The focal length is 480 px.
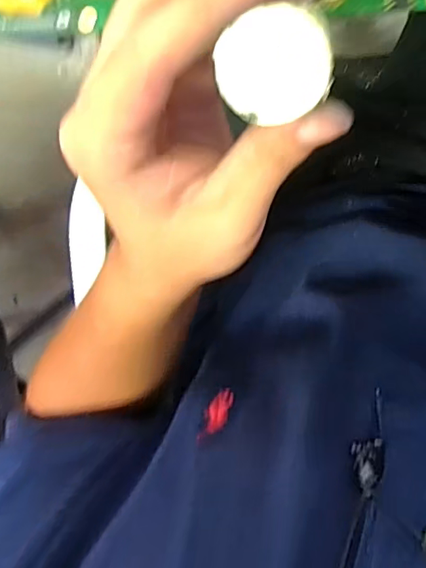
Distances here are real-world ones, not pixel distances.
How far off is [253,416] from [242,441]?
0.048 ft

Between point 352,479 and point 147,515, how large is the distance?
8.9cm

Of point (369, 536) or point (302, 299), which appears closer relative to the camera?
point (369, 536)

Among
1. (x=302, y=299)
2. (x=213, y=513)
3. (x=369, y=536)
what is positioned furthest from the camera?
(x=302, y=299)

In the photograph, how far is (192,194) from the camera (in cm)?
16.2

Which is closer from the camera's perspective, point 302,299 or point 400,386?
point 400,386

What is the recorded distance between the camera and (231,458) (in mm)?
251

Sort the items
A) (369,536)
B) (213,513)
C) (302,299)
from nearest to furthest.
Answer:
(369,536) → (213,513) → (302,299)

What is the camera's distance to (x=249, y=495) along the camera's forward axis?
9.11 inches

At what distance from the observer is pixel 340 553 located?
0.642ft

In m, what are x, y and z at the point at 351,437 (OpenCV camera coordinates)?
(0.065, 0.063, 0.232)

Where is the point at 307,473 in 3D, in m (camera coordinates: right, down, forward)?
(0.044, 0.074, 0.228)

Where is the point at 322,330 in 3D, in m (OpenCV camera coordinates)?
(0.070, 0.024, 0.303)

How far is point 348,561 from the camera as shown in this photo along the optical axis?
192mm

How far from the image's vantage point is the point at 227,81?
0.12 meters

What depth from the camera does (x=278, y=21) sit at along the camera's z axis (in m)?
0.11

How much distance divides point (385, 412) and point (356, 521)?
51 mm

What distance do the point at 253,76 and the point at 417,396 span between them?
0.18m

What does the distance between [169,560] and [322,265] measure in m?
0.20

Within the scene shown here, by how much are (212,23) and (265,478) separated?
0.629 feet

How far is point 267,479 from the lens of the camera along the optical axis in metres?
0.23

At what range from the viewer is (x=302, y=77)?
115 millimetres
